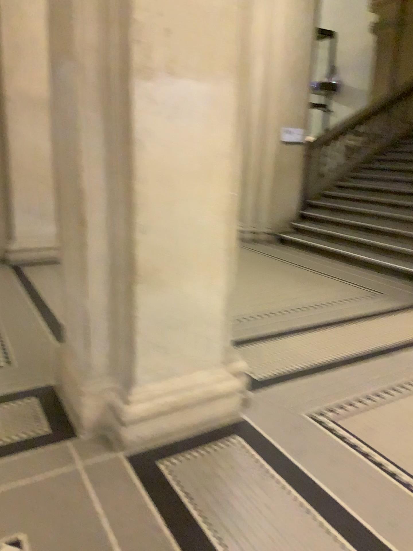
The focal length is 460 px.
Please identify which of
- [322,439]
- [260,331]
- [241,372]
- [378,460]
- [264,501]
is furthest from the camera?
[260,331]

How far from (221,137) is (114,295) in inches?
37.5

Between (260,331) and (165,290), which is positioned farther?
(260,331)

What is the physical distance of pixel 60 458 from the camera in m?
2.19

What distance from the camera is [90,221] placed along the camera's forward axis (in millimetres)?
2166

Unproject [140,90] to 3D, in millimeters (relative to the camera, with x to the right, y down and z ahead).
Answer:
(-281, -765, 1957)

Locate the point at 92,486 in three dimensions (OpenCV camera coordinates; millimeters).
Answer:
(-498, 955, 2016)

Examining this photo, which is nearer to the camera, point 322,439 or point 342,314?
point 322,439

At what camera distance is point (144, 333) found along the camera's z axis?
225 cm

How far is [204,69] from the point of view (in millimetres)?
2076

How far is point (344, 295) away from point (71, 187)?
352 cm

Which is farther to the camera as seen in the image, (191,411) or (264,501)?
(191,411)

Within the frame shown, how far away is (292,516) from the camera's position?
1.88 m

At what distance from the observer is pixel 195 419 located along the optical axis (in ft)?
7.85

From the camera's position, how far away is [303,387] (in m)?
2.92

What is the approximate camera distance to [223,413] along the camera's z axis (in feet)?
8.15

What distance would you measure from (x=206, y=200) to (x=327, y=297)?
2.91 meters

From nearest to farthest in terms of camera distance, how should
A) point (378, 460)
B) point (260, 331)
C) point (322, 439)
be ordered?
point (378, 460), point (322, 439), point (260, 331)

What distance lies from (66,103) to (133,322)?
106 cm

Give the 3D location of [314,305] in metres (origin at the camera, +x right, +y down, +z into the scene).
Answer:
(1.06, 0.36, 4.50)

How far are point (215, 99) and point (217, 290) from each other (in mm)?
943

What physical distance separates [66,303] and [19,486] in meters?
0.85

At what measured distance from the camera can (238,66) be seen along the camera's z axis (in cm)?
227
